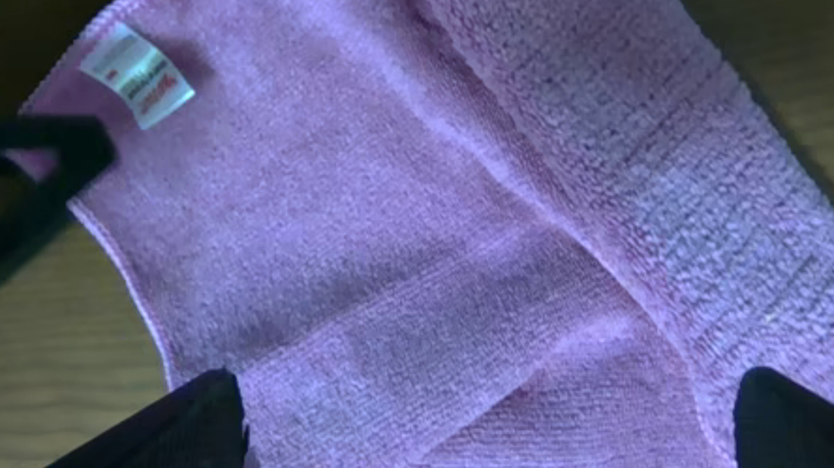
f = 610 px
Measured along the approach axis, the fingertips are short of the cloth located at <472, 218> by 10.2 cm.
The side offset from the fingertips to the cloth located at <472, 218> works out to 0.3 cm left.
